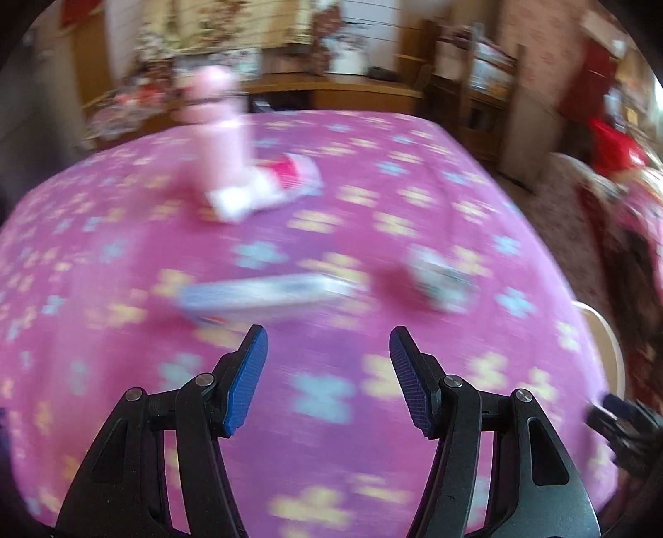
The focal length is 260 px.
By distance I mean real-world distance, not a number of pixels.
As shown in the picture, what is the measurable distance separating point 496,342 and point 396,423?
120 mm

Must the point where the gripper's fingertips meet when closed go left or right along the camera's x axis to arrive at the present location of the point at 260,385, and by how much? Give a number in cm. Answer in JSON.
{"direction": "left", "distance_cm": 4.9}

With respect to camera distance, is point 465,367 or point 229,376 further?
point 465,367

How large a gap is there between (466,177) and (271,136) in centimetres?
35.7

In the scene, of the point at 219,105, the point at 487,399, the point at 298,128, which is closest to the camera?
the point at 487,399

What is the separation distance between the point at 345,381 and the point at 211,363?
10.2 cm

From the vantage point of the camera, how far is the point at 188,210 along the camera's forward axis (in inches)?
11.09

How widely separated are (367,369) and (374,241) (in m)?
0.132

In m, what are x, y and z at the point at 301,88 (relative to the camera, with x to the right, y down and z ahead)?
(-0.129, -0.875, 0.994)

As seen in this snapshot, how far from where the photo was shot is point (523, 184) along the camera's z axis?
3.926ft

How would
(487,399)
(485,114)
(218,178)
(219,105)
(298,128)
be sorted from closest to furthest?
(487,399), (219,105), (218,178), (298,128), (485,114)

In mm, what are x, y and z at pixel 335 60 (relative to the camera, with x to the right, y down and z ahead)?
(38, -1186, 1080)

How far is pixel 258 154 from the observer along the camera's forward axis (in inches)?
14.58

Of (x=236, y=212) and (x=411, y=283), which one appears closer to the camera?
(x=411, y=283)

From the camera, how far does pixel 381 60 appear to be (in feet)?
3.664

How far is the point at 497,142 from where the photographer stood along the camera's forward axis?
3.484 ft

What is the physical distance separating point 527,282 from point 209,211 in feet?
1.282

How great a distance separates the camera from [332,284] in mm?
171

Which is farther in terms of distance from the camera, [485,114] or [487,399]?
[485,114]

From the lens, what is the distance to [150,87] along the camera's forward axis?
786 mm

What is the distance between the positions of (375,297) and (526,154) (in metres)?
1.621

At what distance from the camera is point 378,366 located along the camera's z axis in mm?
179

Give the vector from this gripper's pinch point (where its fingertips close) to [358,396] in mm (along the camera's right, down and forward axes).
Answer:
(21, 54, 34)

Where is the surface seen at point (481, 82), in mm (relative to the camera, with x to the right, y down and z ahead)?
(791, -973, 863)

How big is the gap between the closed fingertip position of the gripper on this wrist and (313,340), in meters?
0.064

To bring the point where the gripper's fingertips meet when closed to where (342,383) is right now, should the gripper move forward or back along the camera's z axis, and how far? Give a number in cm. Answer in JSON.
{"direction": "forward", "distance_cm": 4.0}

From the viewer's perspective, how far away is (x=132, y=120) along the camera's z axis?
0.810 metres
